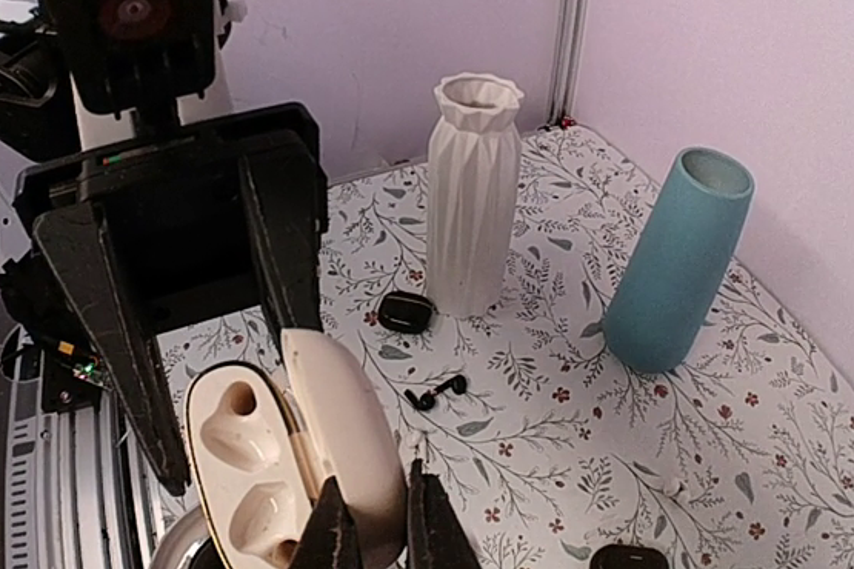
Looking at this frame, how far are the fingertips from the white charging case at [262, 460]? 1.0 inches
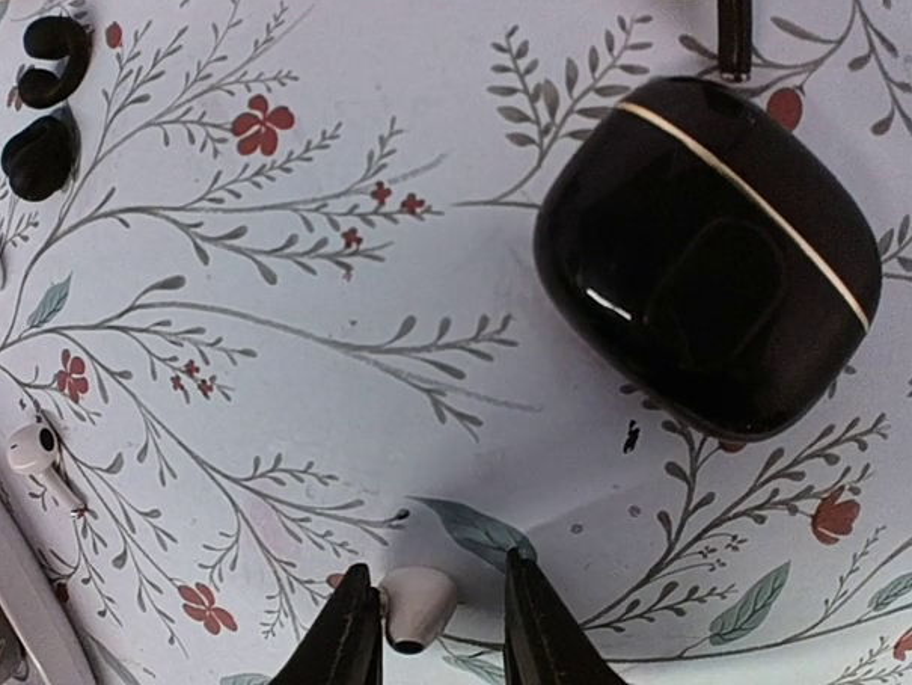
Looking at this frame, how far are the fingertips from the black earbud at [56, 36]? 6.5 inches
